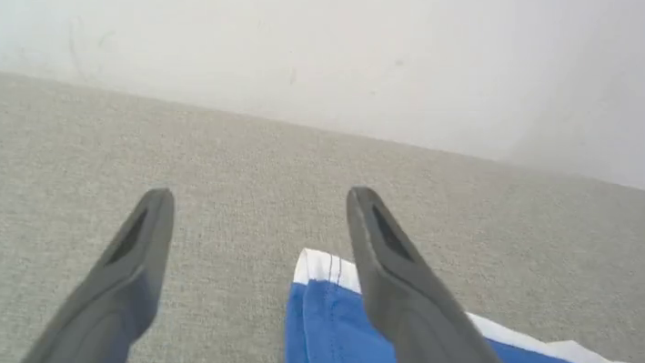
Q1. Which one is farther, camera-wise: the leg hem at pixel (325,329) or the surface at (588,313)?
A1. the surface at (588,313)

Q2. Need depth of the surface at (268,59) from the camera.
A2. 53.6 cm

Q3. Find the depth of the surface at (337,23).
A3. 52.0 cm

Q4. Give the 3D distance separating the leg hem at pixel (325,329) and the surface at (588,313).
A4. 19.7 cm

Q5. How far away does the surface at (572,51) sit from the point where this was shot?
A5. 58.1 cm

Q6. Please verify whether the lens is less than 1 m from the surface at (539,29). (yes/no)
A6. yes

